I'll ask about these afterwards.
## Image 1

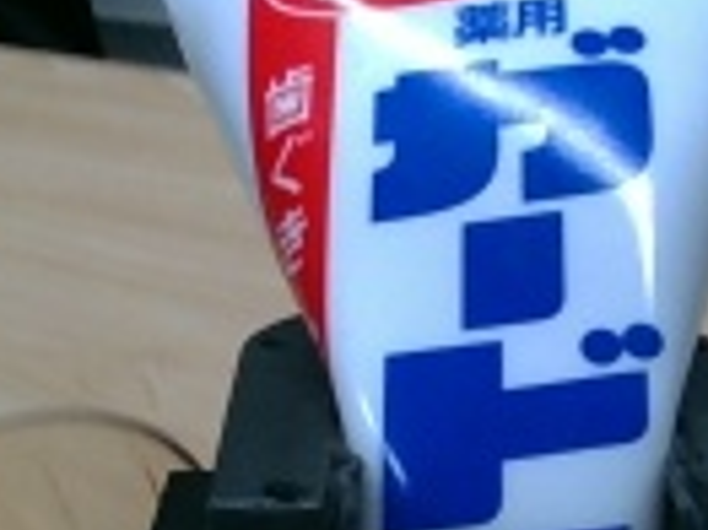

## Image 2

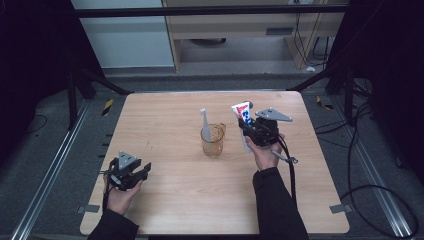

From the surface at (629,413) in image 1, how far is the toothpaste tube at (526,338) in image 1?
I get 9 mm.
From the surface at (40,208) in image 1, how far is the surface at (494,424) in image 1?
Just about 416 mm.
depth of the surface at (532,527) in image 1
Estimated at 80 mm.
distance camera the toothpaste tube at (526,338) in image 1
The depth is 80 mm.
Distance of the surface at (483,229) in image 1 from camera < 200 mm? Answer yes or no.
yes
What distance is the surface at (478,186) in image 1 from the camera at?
80 mm from the camera.
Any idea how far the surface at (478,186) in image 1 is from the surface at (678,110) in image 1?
They're about 15 mm apart.
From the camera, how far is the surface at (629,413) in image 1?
81 mm or so.
